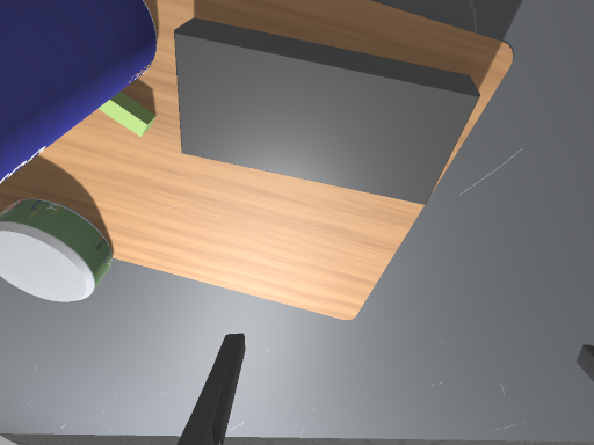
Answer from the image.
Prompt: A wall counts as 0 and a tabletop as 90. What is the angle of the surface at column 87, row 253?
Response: Roughly 0 degrees.

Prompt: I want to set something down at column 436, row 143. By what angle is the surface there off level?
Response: Roughly 0 degrees.

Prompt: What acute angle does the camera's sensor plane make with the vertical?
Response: Roughly 48 degrees.

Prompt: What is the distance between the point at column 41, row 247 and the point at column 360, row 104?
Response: Roughly 23.5 centimeters.

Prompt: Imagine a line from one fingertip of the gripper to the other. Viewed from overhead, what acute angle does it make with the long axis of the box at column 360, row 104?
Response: Roughly 9 degrees.

